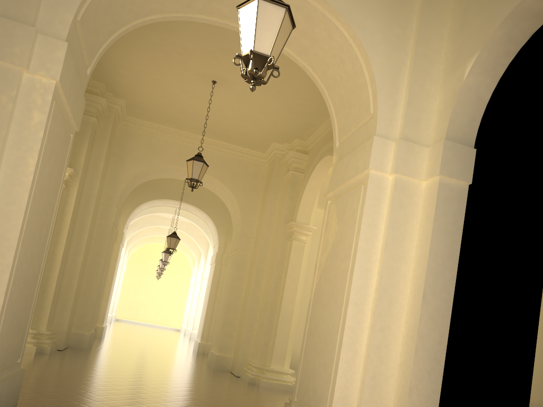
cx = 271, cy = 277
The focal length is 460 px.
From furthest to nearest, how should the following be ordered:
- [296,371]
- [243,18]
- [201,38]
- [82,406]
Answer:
[296,371] → [201,38] → [82,406] → [243,18]

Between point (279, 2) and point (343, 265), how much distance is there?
3.13 metres

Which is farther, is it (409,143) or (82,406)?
(82,406)

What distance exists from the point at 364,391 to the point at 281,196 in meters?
8.53

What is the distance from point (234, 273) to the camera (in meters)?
13.8

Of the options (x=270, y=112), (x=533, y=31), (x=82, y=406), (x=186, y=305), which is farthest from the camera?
(x=186, y=305)

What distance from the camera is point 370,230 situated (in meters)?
5.61

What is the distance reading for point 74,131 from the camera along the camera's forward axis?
19.9ft

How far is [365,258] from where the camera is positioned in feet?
18.3

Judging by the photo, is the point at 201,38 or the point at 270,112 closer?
the point at 201,38

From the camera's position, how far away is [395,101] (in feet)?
19.0

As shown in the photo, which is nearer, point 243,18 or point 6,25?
point 243,18

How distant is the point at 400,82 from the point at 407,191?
1.41m

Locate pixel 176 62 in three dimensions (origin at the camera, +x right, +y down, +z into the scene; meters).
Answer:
(-2.00, -4.53, 9.79)

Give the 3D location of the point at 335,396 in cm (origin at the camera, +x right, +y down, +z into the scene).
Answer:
(75, 137, 538)

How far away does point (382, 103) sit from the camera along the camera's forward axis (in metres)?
5.75

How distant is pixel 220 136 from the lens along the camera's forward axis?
13.4 meters

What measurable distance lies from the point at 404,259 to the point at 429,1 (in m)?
3.33

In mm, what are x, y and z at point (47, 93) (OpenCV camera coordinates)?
(-2290, -1887, 4747)

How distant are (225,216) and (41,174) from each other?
13518 millimetres

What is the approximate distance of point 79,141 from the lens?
11181mm

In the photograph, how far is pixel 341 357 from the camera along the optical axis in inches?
213

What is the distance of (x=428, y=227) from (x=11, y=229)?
4.50m
